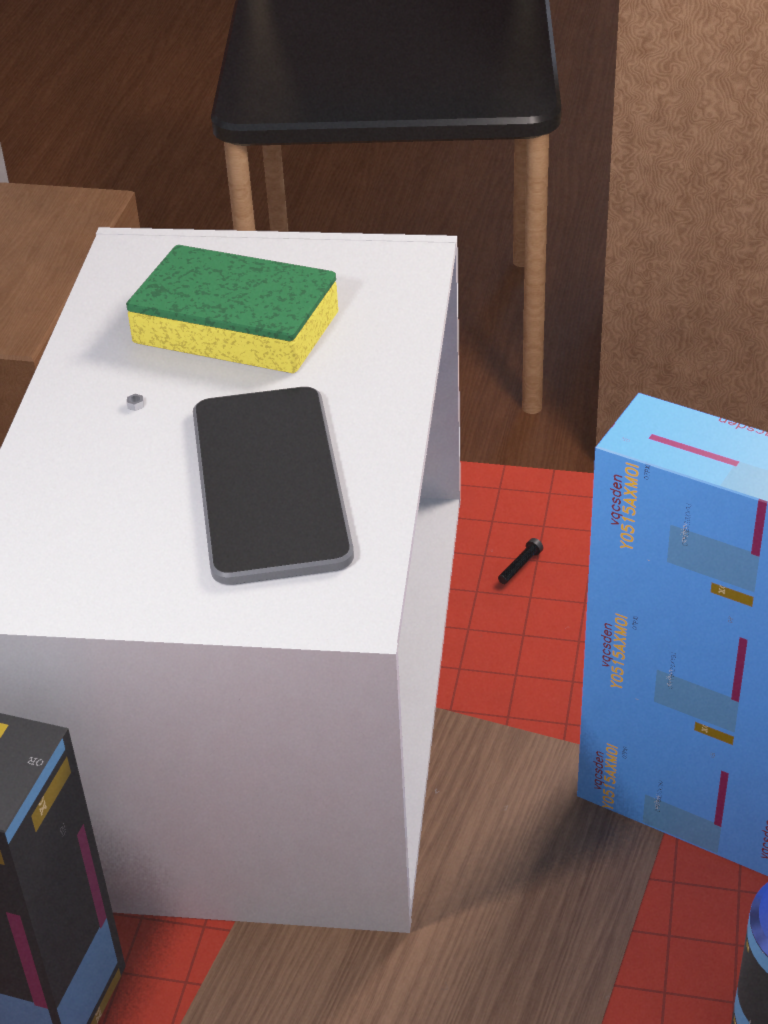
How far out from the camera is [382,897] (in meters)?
0.974

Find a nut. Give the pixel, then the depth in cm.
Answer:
(135, 402), 100.0 cm

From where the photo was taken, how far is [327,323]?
1056 mm

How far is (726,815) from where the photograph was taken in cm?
100.0

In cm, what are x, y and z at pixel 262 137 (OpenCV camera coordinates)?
(-15.1, -46.5, 210.0)

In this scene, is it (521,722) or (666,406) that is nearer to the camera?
(666,406)

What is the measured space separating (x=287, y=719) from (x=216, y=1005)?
0.195 m

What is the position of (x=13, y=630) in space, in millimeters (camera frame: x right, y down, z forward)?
(-189, 61, 865)

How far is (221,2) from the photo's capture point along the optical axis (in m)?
3.464

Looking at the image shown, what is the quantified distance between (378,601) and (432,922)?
23.6 cm

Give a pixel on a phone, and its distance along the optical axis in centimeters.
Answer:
(270,486), 93.2 centimeters

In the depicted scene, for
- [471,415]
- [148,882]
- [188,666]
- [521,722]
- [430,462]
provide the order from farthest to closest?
1. [471,415]
2. [430,462]
3. [521,722]
4. [148,882]
5. [188,666]

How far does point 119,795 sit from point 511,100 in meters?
1.388

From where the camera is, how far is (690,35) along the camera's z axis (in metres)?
1.870

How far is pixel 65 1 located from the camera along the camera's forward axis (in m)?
3.498

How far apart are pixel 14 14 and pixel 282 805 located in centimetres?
287.9

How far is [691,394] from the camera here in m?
2.184

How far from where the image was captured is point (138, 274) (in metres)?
1.116
